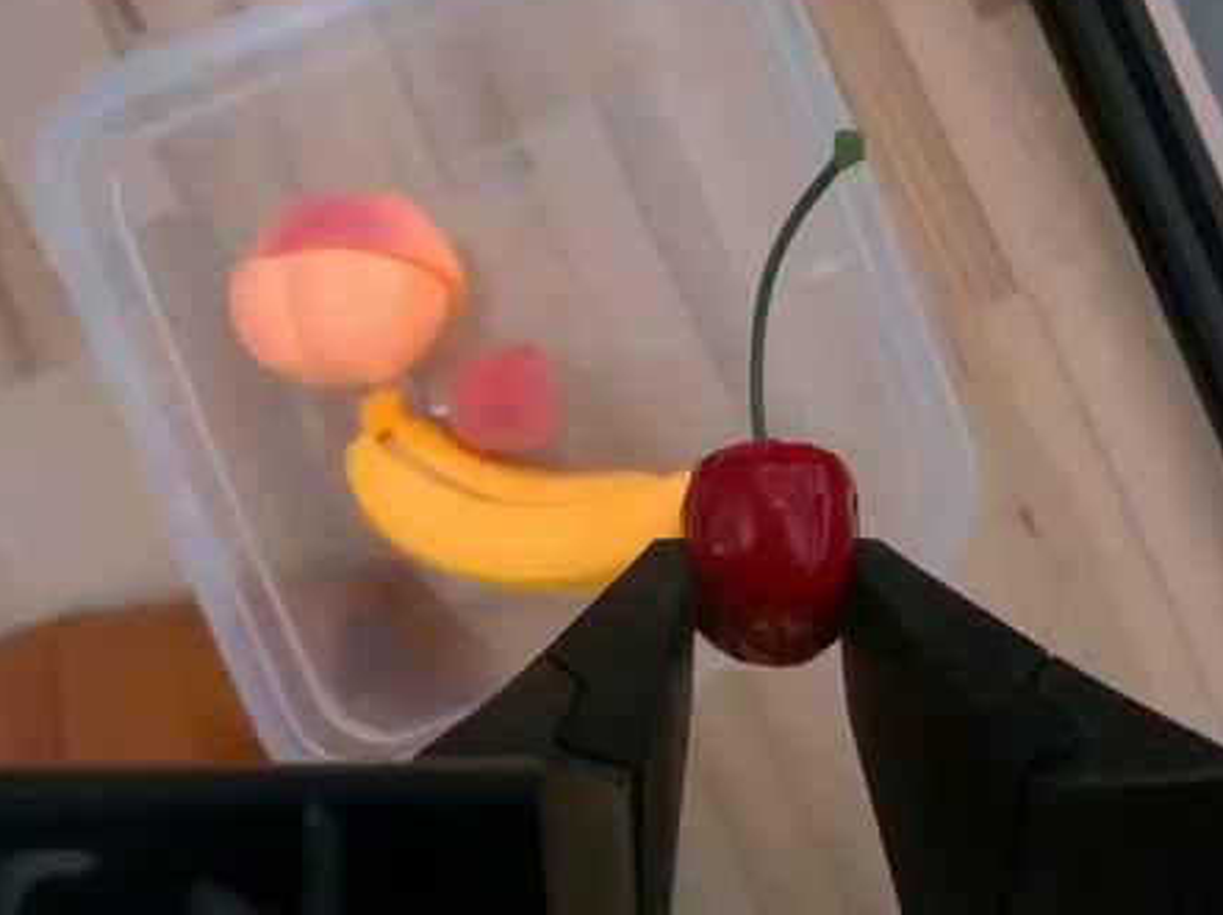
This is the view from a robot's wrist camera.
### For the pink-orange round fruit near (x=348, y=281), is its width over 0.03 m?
yes

